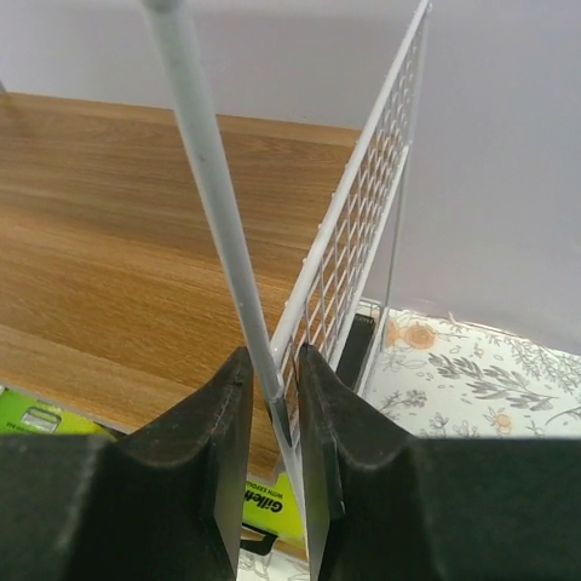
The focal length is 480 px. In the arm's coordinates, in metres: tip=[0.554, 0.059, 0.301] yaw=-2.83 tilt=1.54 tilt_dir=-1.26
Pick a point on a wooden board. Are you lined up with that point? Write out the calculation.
Wooden board: pixel (56, 271)
Spot straight below the gripper: (283, 397)
Gap right in the picture ≈ -0.106 m
Gap up in the picture ≈ 0.068 m
Picture right, in the arm's axes = (cos(yaw), sin(yaw)) = (cos(-2.83), sin(-2.83)) = (-0.952, -0.307)
Picture up, in the arm's axes = (-sin(yaw), cos(yaw)) = (0.307, -0.952)
Move = gap right × picture right + gap up × picture up = -0.106 × (-0.952, -0.307) + 0.068 × (0.307, -0.952) = (0.122, -0.032) m
Target = tip + move = (0.554, 0.059) + (0.122, -0.032) = (0.676, 0.027) m
Length of the move = √(0.122² + (-0.032)²) = 0.126 m
Lined up (within 0.02 m)? 0.126 ≥ 0.02, so no
